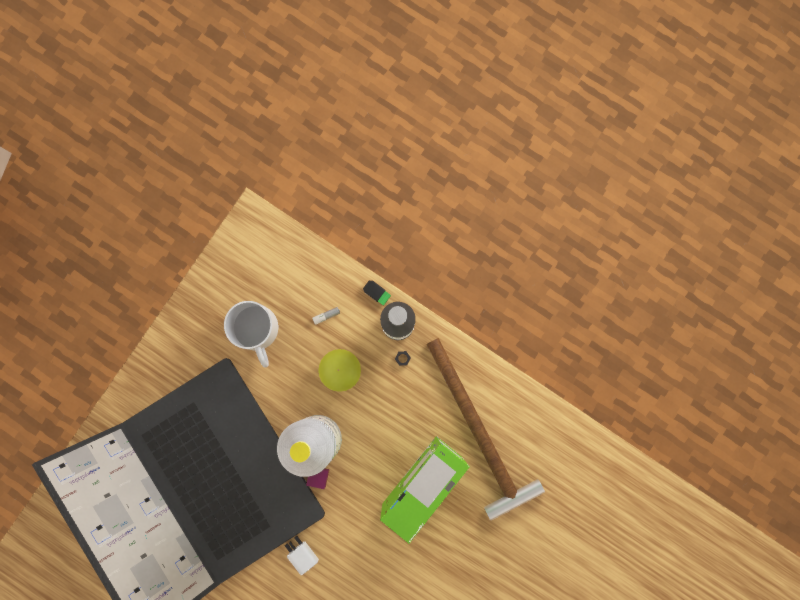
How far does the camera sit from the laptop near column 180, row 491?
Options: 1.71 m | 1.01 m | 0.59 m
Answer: 1.71 m
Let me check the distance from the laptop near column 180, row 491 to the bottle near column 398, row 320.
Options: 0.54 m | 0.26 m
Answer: 0.54 m
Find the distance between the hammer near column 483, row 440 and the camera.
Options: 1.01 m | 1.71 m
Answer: 1.71 m
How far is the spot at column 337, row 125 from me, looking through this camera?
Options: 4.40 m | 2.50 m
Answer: 2.50 m
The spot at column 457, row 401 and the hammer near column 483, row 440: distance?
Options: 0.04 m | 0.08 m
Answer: 0.08 m
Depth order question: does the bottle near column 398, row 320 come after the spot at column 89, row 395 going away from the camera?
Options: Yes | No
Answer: No
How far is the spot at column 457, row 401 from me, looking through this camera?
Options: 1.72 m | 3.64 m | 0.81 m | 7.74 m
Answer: 1.72 m
